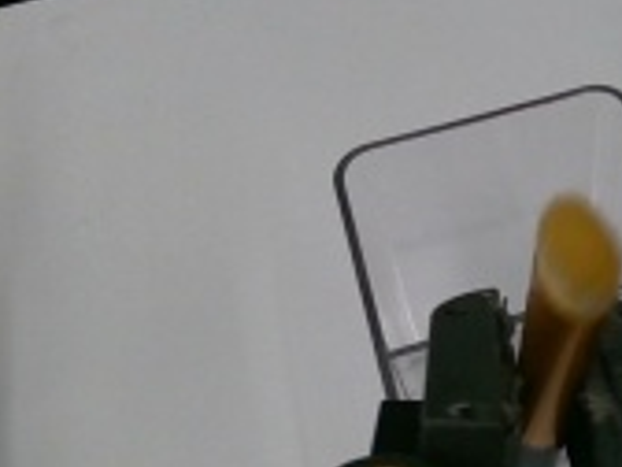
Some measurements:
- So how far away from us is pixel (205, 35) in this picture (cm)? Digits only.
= 34.4
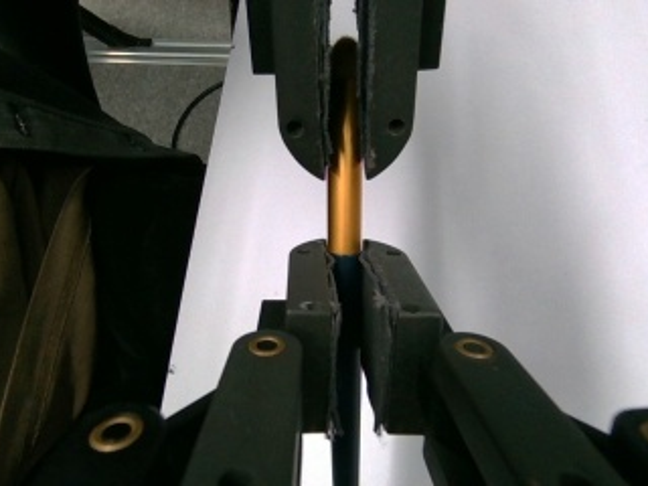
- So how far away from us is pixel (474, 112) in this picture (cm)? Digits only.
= 25.4
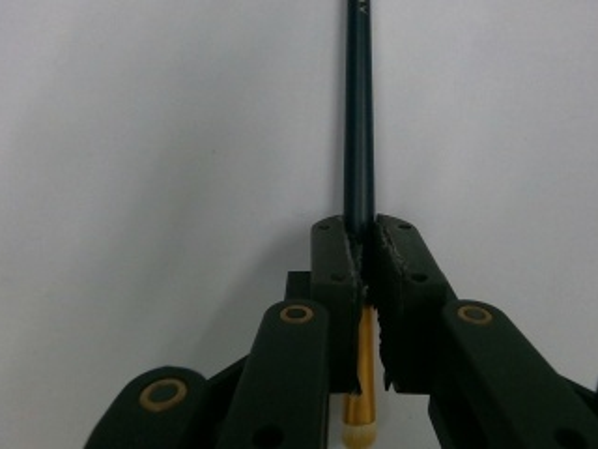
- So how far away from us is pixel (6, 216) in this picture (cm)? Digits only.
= 11.8
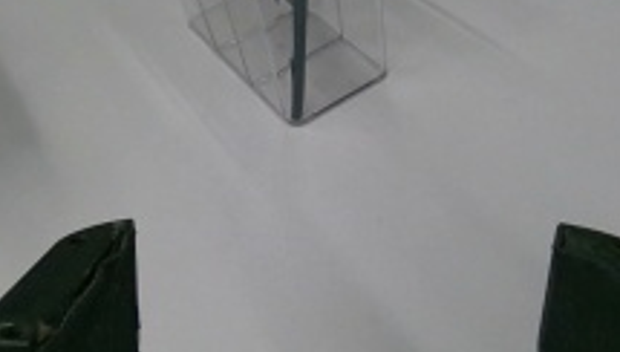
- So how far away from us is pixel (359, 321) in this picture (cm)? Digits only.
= 23.3
